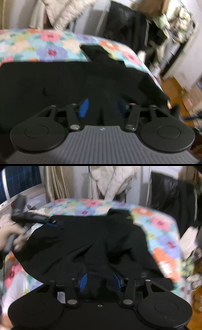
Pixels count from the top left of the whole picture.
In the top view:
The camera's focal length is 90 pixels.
For this image, determine the depth of the bedspread at (38, 44).
1. 21 centimeters
2. 12 centimeters
3. 39 centimeters
3.
For this image, is the camera closer to the spot at (38, 117) or not, when compared with the spot at (166, 31)?
1. Yes
2. No
1.
Taking 200 centimeters as the threshold, is the spot at (134, 46) beyond it from the camera?
1. No
2. Yes
1.
The spot at (114, 17) is how far from the camera?
1. 82 centimeters
2. 19 centimeters
3. 39 centimeters
4. 172 centimeters
1.
Work out which of the spot at (120, 23) and the spot at (150, 41) is closer to the camera.
1. the spot at (150, 41)
2. the spot at (120, 23)
2.
